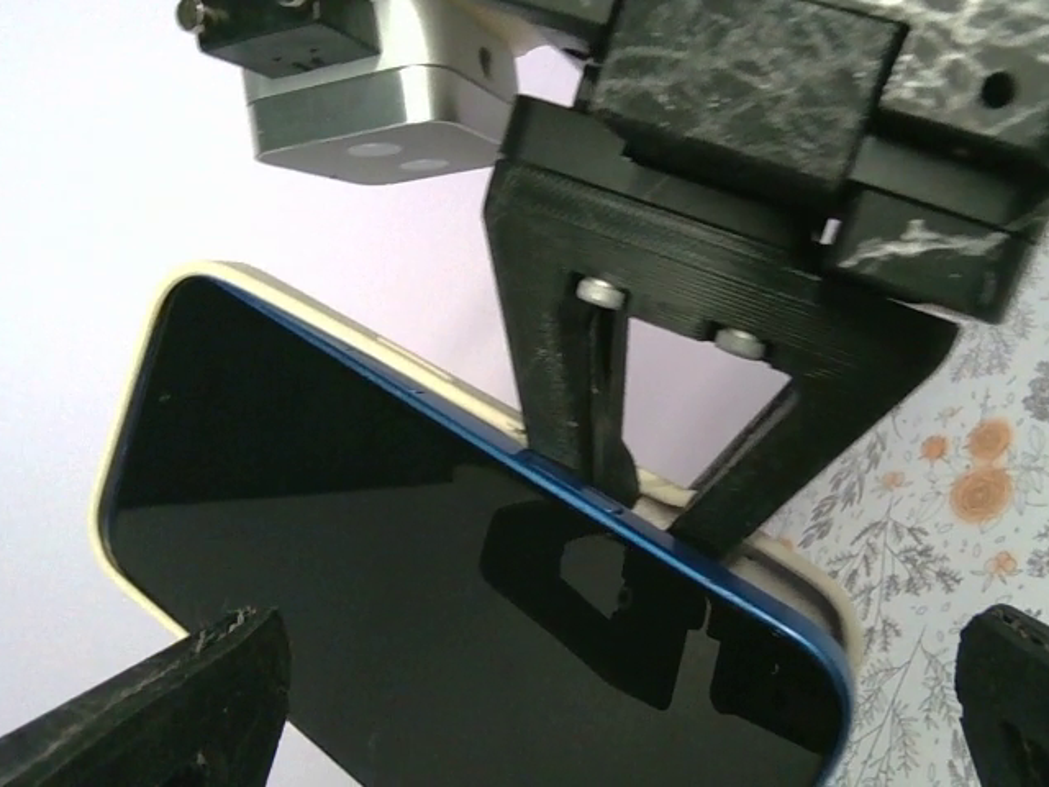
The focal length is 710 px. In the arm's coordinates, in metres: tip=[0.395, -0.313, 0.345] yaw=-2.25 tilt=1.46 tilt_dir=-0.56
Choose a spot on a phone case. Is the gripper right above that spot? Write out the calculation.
Phone case: at (766, 564)
Going straight down, the gripper lands at: (754, 729)
Gap right in the image ~ 0.012 m
Gap up in the image ~ 0.022 m
Image right, in the arm's axes = (cos(yaw), sin(yaw)) = (cos(-2.25), sin(-2.25)) = (-0.628, -0.778)
Image up, in the arm's axes = (-sin(yaw), cos(yaw)) = (0.778, -0.628)
Move = gap right * image right + gap up * image up = 0.012 * (-0.628, -0.778) + 0.022 * (0.778, -0.628) = (0.010, -0.023) m
Goal = tip + move = (0.395, -0.313) + (0.010, -0.023) = (0.405, -0.336) m
Distance to move = sqrt(0.010**2 + (-0.023)**2) = 0.025 m
Lined up (within 0.02 m)? 0.025 >= 0.02, so no
